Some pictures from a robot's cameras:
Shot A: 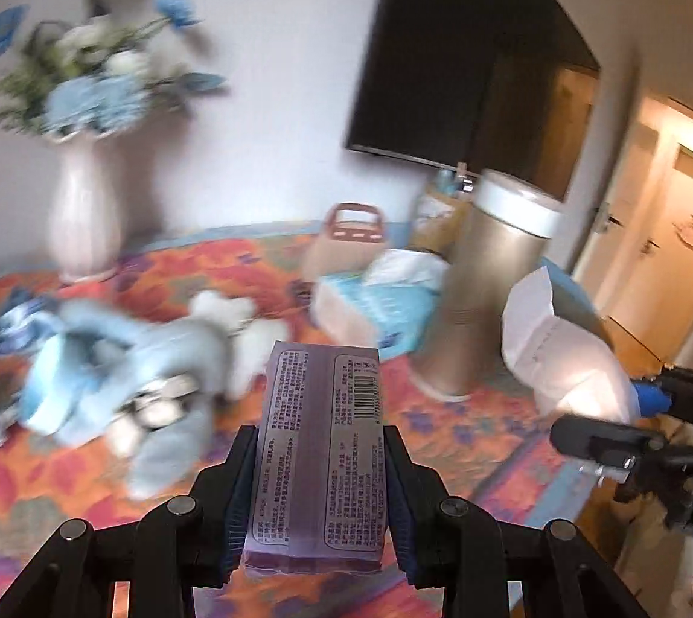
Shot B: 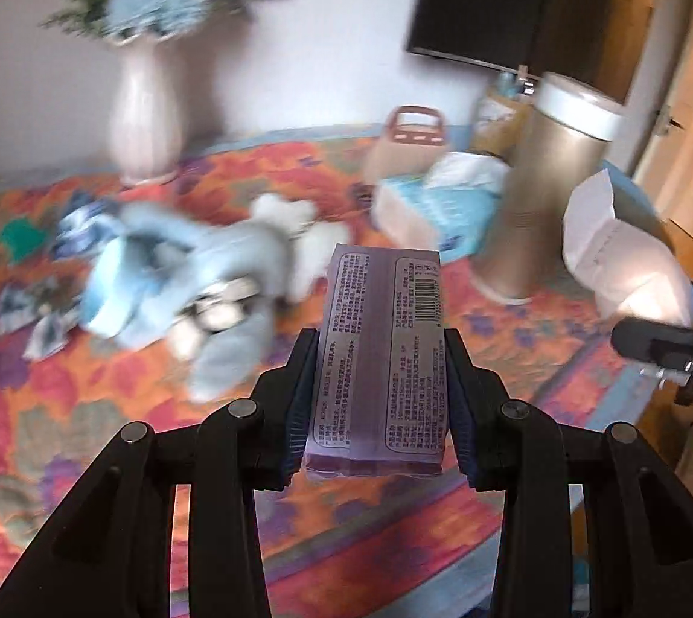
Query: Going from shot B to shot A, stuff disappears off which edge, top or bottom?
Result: bottom
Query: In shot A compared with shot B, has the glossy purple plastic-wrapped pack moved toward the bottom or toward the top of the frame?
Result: toward the bottom
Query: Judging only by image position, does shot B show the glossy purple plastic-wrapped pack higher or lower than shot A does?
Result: higher
